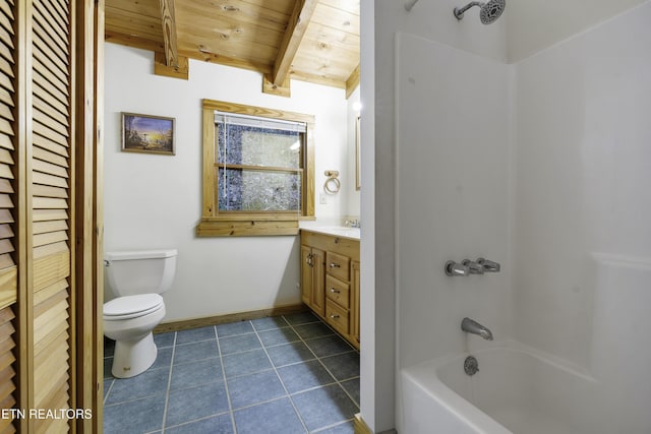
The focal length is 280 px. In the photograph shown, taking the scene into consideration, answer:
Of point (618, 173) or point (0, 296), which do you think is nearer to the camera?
point (0, 296)

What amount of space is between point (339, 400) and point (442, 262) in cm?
96

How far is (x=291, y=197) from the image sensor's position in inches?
109

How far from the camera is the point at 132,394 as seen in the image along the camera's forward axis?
1.53 metres

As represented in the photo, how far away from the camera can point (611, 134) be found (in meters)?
1.10

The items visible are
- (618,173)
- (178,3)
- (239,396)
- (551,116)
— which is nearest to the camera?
(618,173)

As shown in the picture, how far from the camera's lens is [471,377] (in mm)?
1190

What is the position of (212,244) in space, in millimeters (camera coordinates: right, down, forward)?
(-1009, 244, 2475)

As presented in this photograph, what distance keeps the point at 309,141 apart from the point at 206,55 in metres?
1.16

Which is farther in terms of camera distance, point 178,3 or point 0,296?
point 178,3

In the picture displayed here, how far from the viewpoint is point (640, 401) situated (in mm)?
983

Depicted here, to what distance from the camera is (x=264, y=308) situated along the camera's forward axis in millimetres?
2650

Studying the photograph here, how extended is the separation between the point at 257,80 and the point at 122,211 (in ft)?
5.35

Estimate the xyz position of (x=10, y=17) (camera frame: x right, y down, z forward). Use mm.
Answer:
(-660, -418, 583)

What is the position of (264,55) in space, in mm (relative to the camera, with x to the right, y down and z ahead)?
(-548, -1463, 2516)

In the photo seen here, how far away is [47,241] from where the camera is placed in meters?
0.72

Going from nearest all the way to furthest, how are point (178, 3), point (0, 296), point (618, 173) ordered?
point (0, 296), point (618, 173), point (178, 3)

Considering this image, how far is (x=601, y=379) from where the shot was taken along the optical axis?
3.53 feet

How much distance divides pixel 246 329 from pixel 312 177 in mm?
1521

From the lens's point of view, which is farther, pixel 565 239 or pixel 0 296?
pixel 565 239

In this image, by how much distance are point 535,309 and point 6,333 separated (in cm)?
183

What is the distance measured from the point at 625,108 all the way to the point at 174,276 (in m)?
2.85

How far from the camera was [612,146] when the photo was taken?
3.60ft
